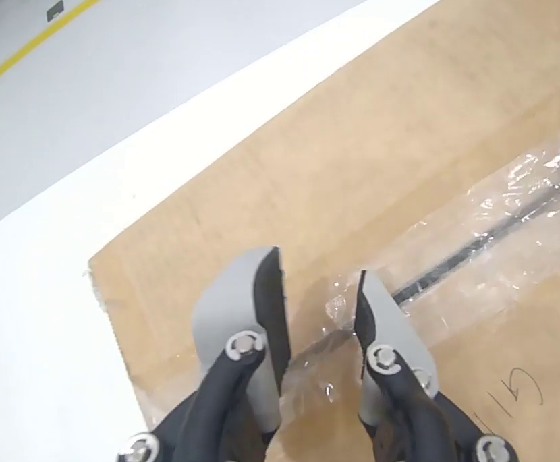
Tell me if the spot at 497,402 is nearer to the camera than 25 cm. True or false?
True

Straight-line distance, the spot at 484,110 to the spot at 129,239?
19.9 cm

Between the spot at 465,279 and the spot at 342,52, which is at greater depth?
The spot at 342,52

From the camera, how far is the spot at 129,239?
19.6 cm

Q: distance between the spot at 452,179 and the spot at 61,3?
250.7 cm

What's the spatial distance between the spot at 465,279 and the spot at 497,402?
5.1 cm

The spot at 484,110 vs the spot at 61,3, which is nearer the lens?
The spot at 484,110

